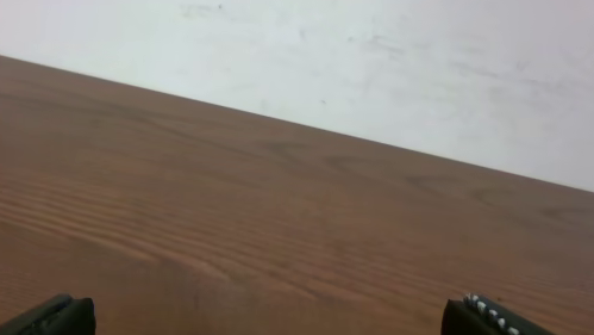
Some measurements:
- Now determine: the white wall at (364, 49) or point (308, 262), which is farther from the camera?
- The white wall at (364, 49).
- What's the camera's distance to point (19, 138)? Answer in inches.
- 16.1 inches.
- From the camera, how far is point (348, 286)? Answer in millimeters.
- 336 millimeters.
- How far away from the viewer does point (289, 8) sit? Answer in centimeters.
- 52.8 centimeters.
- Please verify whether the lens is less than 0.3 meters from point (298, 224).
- No.
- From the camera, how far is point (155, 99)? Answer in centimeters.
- 56.8 centimeters.
